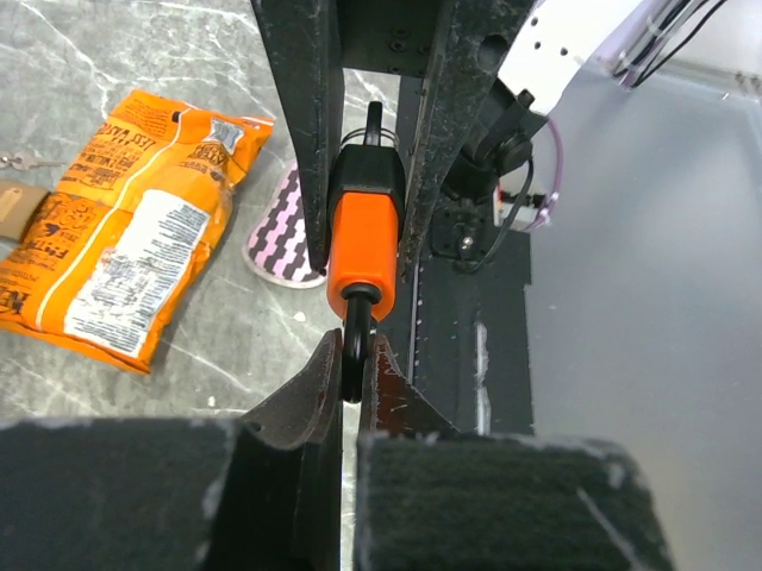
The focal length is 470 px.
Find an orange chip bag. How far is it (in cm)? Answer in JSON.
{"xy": [131, 225], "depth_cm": 40.9}
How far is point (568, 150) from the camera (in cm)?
59.4
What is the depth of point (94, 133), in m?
0.48
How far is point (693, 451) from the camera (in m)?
0.46
